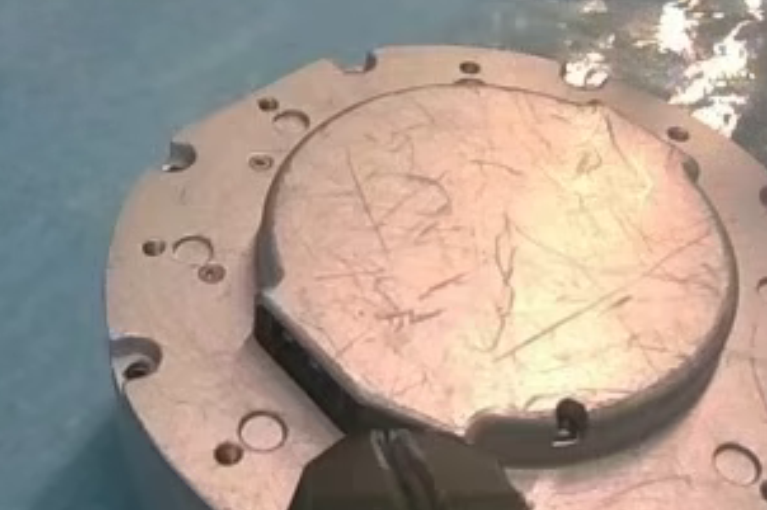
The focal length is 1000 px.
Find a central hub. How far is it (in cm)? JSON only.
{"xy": [501, 265], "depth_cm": 11.9}
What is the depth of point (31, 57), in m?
0.225
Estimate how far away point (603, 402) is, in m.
0.108
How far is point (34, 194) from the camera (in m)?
0.192
